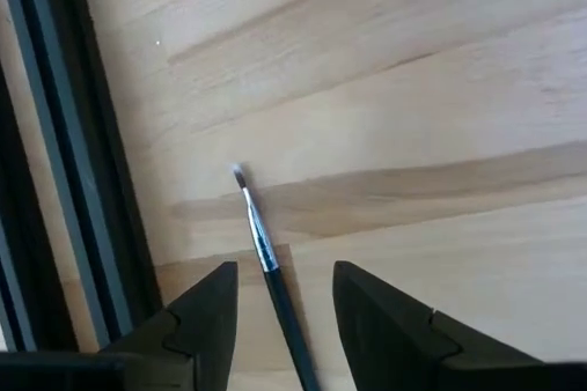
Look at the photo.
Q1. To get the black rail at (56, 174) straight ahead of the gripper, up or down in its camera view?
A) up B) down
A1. A)

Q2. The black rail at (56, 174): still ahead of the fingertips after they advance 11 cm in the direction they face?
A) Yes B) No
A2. B)

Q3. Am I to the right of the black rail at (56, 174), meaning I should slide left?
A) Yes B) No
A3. A)

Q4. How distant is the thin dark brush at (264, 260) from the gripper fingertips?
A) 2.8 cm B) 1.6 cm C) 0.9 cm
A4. A)

